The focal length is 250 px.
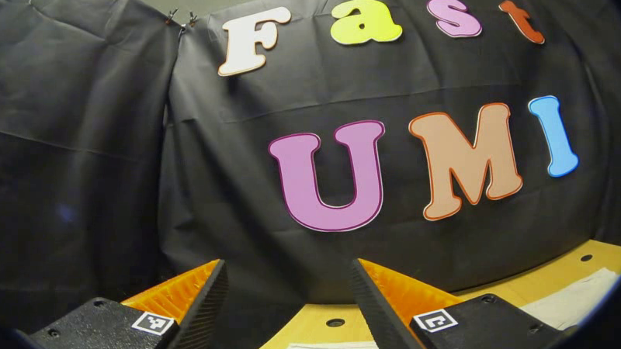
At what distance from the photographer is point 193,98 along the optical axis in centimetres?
69.2

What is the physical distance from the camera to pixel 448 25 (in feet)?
1.916

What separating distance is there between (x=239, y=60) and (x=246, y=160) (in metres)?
0.365

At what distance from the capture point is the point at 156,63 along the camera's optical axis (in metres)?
0.676

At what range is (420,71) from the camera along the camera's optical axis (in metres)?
0.589

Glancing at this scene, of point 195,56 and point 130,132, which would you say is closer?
point 130,132

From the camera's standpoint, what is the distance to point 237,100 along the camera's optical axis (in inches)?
26.27

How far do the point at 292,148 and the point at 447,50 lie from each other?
1.907 ft

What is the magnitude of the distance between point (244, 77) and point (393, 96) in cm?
43.7

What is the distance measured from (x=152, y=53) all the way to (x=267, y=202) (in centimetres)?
73.8

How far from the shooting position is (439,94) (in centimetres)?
57.3

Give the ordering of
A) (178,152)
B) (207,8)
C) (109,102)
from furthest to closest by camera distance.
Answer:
(207,8) → (178,152) → (109,102)

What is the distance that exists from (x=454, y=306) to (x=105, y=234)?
71.5cm

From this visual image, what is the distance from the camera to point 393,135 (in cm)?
59.2

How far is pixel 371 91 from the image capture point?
24.03 inches

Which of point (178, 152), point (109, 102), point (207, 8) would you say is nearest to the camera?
point (109, 102)

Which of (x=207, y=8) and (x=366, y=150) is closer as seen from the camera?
(x=366, y=150)

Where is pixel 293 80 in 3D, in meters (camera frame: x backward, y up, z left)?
(-0.651, 0.300, 0.044)

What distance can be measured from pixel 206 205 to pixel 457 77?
32.70 inches

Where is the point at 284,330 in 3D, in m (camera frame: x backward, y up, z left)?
(-0.584, -0.517, 0.062)

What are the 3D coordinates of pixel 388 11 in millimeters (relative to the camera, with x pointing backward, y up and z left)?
(-622, 599, -274)

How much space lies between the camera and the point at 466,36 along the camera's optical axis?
0.567 meters

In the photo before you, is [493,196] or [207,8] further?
[207,8]
